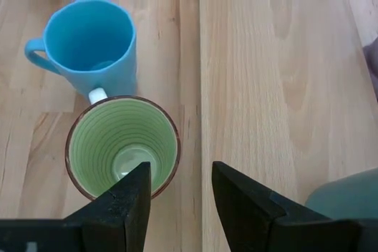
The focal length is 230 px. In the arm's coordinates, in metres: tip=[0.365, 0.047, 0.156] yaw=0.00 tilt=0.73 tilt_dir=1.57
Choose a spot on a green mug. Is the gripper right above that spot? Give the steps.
Green mug: at (122, 146)
Where the gripper would land: (172, 199)
Offset right in the image ≈ -0.055 m
Offset up in the image ≈ 0.055 m
Image right, in the arm's axes = (cos(yaw), sin(yaw)) = (cos(0.00), sin(0.00)) = (1.000, 0.000)
Image up, in the arm's axes = (-sin(yaw), cos(yaw)) = (0.000, 1.000)
Move = offset right × image right + offset up × image up = -0.055 × (1.000, 0.000) + 0.055 × (0.000, 1.000) = (-0.055, 0.055) m
Target = tip + move = (0.365, 0.047) + (-0.055, 0.055) = (0.310, 0.102) m
Length of the move = √((-0.055)² + 0.055²) = 0.078 m
Lined up (within 0.02 m)? 0.078 ≥ 0.02, so no
